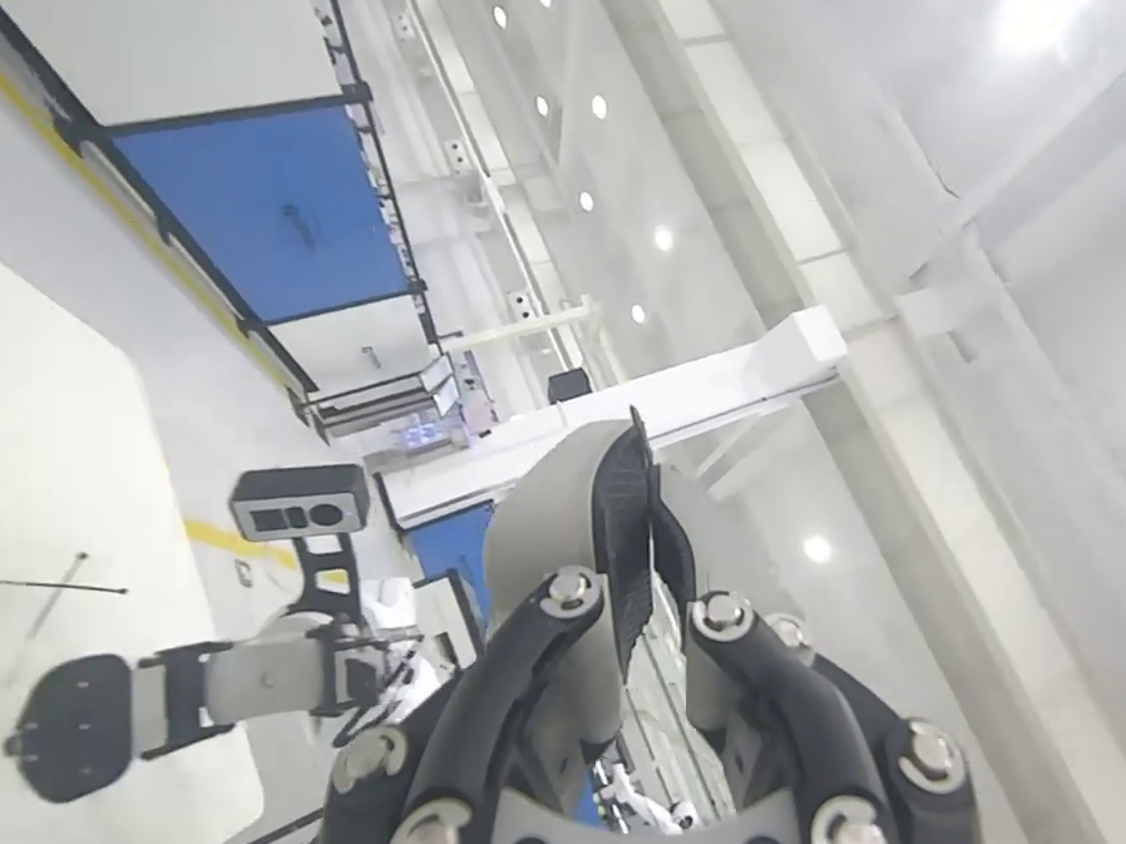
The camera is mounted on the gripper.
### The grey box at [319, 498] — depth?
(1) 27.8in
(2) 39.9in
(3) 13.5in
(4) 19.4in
(3)

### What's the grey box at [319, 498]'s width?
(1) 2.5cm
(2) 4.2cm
(2)

